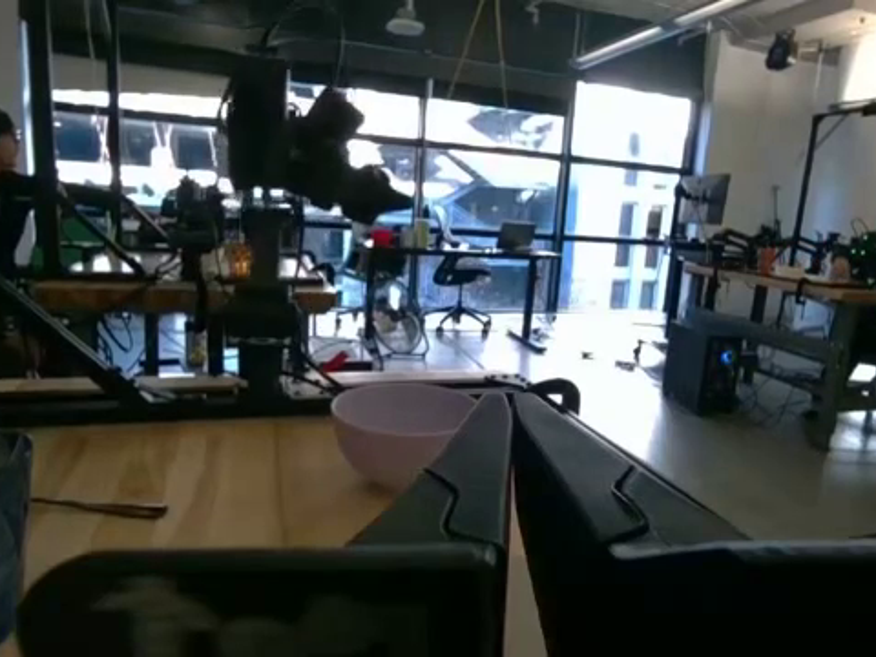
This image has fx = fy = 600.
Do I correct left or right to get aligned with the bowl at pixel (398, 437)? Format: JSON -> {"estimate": "left"}
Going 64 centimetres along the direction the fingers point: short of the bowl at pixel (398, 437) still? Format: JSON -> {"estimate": false}
